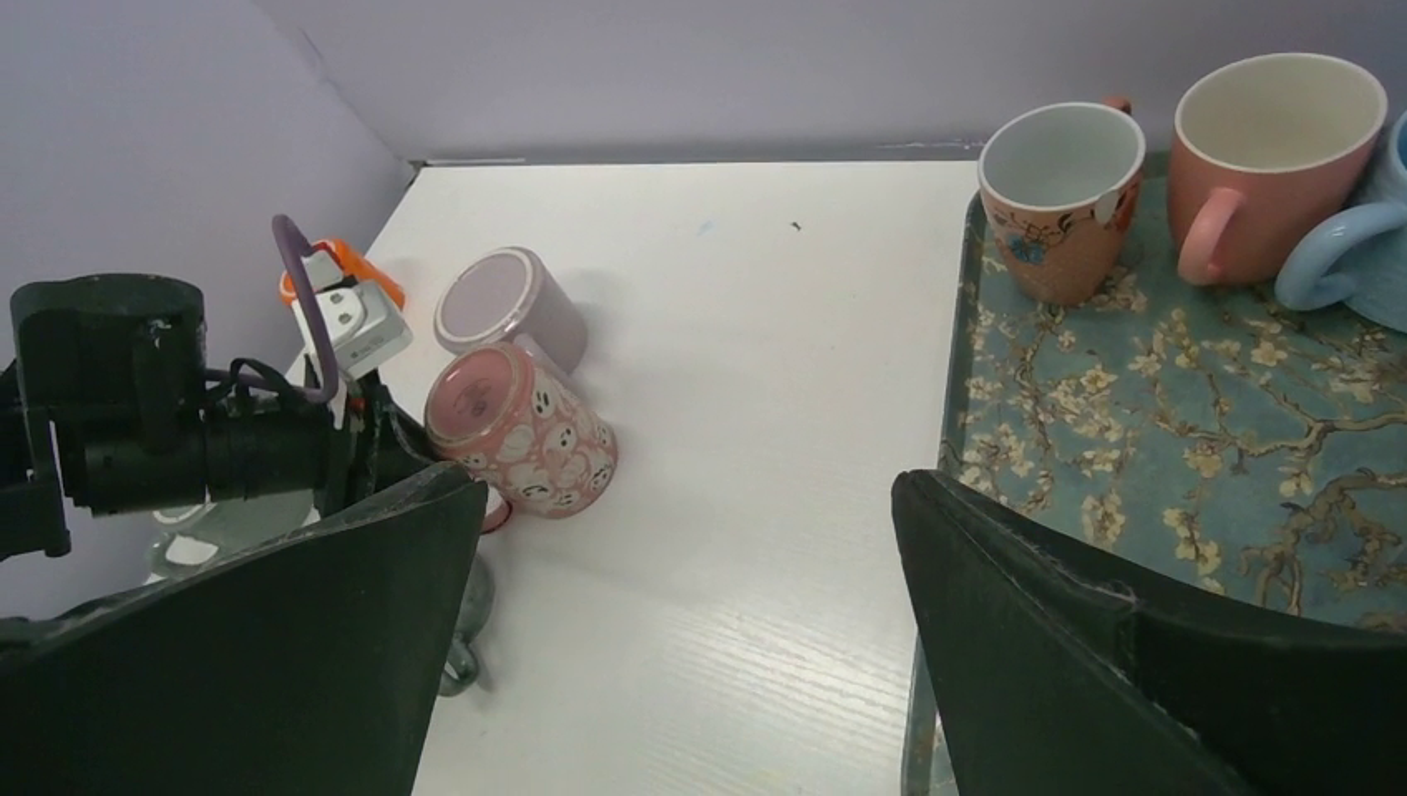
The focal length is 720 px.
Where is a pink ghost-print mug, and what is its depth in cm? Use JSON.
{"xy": [510, 423], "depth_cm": 44.8}
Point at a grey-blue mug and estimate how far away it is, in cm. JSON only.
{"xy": [1346, 266], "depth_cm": 35.7}
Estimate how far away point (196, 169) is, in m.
0.730
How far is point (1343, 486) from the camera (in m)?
0.344
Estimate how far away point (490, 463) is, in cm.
45.3
